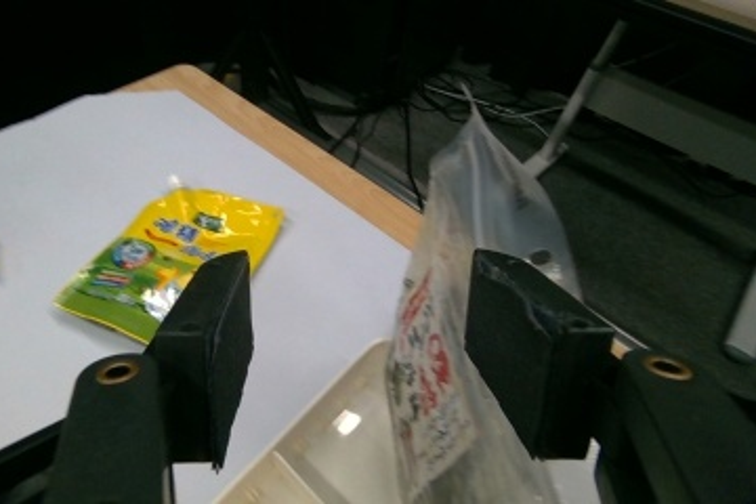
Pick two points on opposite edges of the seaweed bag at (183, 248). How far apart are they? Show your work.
Real size ≈ 21.2 cm
Endpoints: (82, 316), (253, 202)
Size in pixels = sqrt((253 - 82)^2 + (316 - 202)^2) = 206 px
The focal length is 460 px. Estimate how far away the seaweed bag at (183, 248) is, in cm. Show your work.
Distance from the camera = focal length * real size / size in pixels = 460 * 21.2 / 206 = 47.3 cm
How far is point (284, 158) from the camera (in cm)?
61.6
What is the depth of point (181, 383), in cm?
6.8
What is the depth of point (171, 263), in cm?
45.5
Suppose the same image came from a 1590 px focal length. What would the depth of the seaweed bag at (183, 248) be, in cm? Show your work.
Distance from the camera = focal length * real size / size in pixels = 1590 * 21.2 / 206 = 163.6 cm
